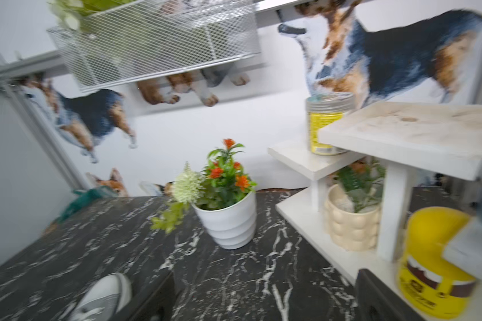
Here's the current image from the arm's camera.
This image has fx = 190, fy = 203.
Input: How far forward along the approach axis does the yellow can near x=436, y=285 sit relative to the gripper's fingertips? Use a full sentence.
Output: The remaining forward travel before the fingers are even with the yellow can near x=436, y=285 is 0.080 metres.
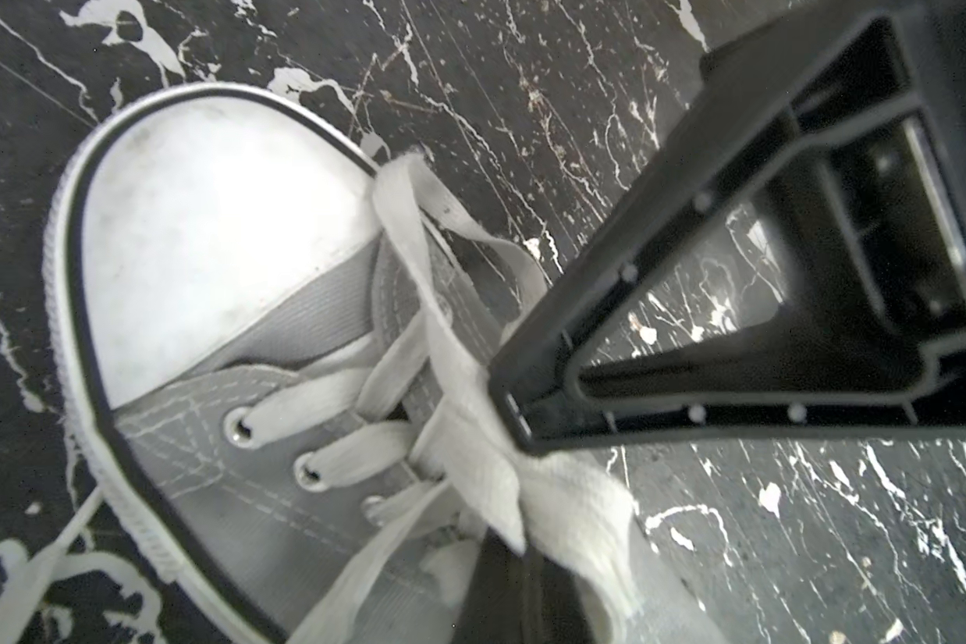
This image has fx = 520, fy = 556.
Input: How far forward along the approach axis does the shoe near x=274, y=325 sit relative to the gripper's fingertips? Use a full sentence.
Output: The remaining forward travel before the fingers are even with the shoe near x=274, y=325 is 0.028 metres.
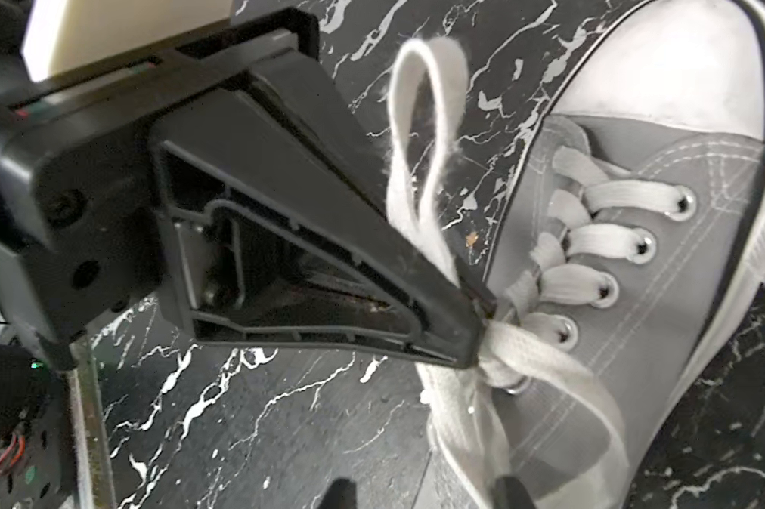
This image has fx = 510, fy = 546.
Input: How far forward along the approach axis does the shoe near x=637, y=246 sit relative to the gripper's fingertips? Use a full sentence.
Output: The remaining forward travel before the fingers are even with the shoe near x=637, y=246 is 0.063 metres.
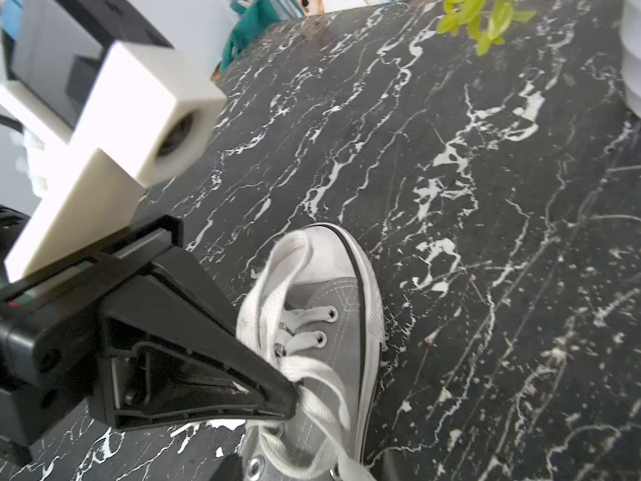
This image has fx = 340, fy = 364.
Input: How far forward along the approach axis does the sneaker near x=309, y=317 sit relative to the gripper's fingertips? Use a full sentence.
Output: The remaining forward travel before the fingers are even with the sneaker near x=309, y=317 is 0.100 metres.
